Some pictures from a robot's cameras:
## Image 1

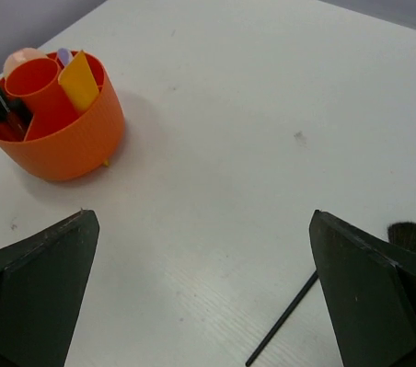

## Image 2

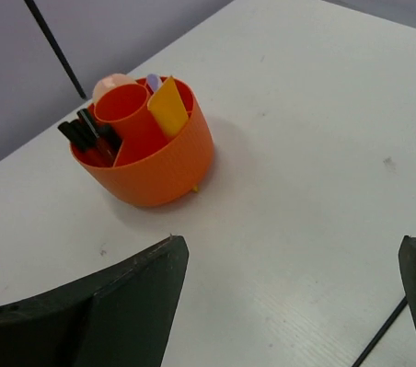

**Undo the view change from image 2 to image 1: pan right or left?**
left

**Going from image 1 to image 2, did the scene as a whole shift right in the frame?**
yes

